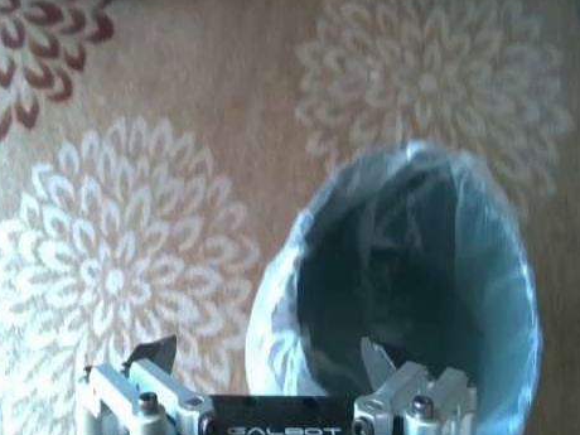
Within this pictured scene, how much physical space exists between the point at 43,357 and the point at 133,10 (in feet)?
1.647

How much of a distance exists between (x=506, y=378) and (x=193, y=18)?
26.09 inches

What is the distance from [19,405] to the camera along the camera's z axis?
565 millimetres

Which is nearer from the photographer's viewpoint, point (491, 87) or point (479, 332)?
point (479, 332)

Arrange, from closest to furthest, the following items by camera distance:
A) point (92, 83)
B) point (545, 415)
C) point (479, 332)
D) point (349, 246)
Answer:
point (479, 332) < point (349, 246) < point (545, 415) < point (92, 83)

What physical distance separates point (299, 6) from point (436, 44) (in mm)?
251

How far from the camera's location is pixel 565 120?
2.322ft

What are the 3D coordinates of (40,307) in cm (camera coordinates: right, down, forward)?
(-39.1, 10.5, 60.5)

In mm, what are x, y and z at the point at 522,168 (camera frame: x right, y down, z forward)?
(367, -59, 684)

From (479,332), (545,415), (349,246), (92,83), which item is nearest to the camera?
(479,332)

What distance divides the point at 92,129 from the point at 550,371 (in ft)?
2.522

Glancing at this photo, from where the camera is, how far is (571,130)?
702 millimetres

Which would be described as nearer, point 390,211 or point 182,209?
point 390,211

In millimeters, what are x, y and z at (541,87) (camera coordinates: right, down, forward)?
(419, -164, 724)

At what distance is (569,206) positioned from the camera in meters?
0.667

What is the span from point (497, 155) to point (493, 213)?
1.123 ft

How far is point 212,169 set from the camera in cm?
67.7

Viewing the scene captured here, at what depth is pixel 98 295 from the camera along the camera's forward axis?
0.613 meters

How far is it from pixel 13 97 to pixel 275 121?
49.1 centimetres

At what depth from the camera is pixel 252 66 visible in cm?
73.3

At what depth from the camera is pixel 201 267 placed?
2.066ft

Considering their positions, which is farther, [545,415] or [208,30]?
[208,30]

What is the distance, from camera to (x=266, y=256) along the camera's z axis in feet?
2.095
